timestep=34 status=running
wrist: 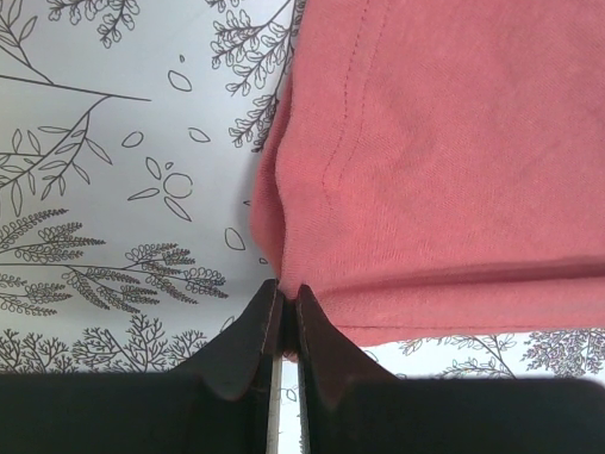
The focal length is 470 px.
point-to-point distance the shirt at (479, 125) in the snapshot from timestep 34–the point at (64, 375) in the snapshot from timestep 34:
0.135 m
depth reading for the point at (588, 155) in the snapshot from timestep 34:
0.152 m
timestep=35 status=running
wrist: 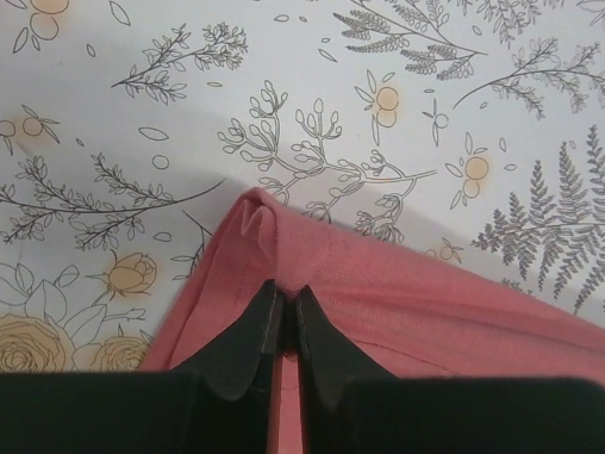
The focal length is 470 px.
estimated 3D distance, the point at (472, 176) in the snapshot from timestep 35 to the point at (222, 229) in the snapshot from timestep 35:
0.123 m
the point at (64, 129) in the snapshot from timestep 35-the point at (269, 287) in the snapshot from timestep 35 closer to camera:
the point at (269, 287) in the snapshot from timestep 35
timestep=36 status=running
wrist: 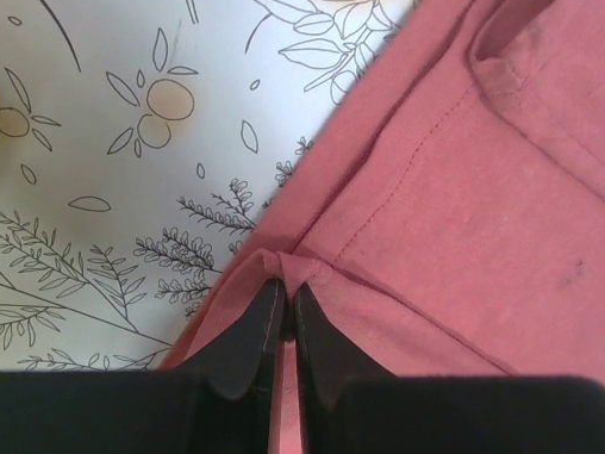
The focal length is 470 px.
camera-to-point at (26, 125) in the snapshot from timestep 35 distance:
0.171 m
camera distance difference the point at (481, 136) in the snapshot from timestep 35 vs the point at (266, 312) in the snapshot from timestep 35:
0.114 m
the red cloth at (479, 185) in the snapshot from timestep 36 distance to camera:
0.157 m
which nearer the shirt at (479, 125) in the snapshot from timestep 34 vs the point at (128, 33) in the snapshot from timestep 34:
the point at (128, 33) in the snapshot from timestep 34
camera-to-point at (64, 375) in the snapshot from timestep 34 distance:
0.034 m
